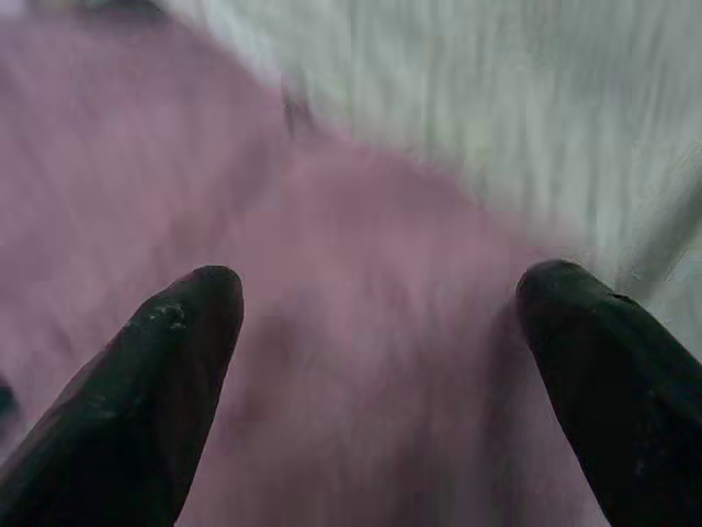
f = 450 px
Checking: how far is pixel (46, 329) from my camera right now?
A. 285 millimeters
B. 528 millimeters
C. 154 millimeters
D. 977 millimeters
C.
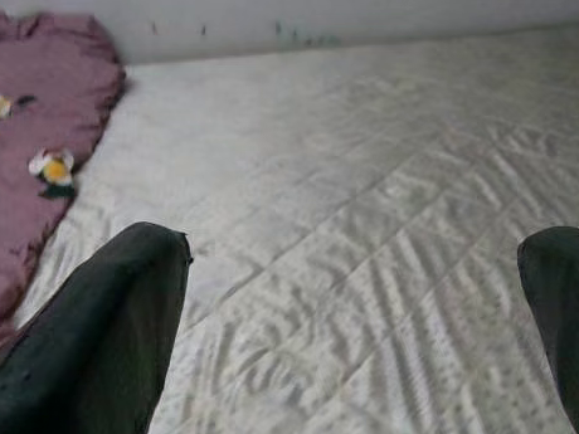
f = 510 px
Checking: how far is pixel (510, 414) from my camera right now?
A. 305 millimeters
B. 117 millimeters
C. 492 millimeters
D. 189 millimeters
C.
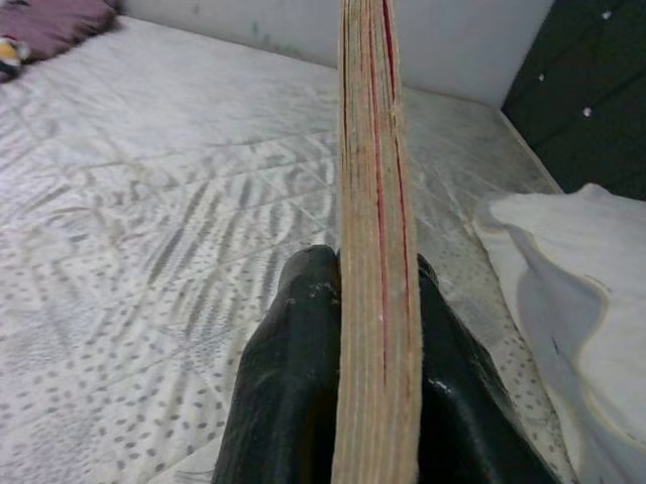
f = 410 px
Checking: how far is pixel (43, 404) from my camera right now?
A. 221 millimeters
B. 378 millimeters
B.
